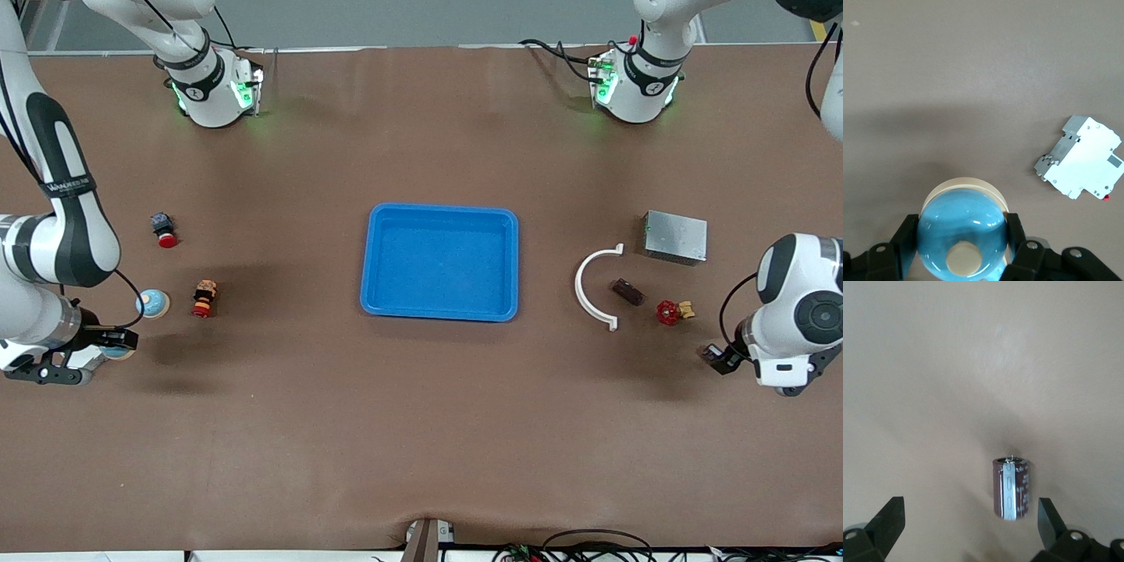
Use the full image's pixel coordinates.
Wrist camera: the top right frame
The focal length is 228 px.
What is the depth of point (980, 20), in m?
0.23
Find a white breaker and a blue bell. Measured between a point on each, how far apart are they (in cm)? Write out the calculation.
White breaker: pixel (1082, 157), depth ≈ 22.1 cm
Blue bell: pixel (962, 231), depth ≈ 12.6 cm
Gap in the image plane ≈ 11.6 cm
Depth gap = 22.1 − 12.6 = 9.5 cm
Distance = √(gap in the image plane² + depth gap²) = √(11.6² + 9.5²) = 15.0 cm
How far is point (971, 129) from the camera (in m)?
0.25
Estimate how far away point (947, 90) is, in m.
0.24
